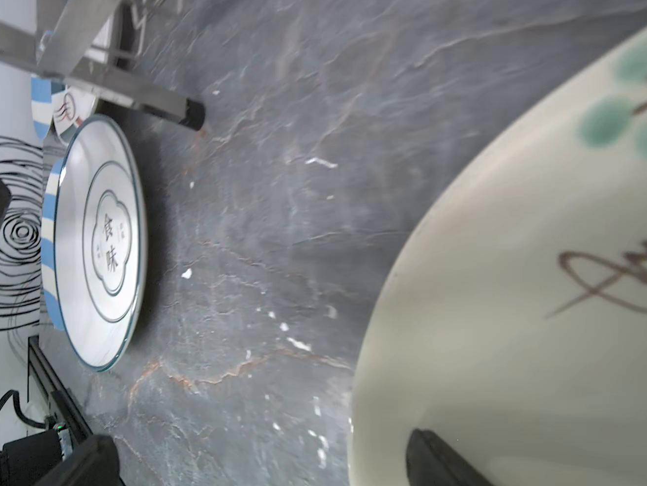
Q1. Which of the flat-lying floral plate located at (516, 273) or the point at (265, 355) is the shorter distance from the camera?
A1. The flat-lying floral plate located at (516, 273) is closer.

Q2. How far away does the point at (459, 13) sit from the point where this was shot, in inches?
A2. The depth is 4.5 inches.

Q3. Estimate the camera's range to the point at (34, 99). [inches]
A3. That's 18.3 inches.

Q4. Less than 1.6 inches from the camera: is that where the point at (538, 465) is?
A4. Nope.

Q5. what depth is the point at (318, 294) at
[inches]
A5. It's 5.5 inches away.

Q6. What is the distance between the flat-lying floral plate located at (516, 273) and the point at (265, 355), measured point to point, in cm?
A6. 10.9 centimetres

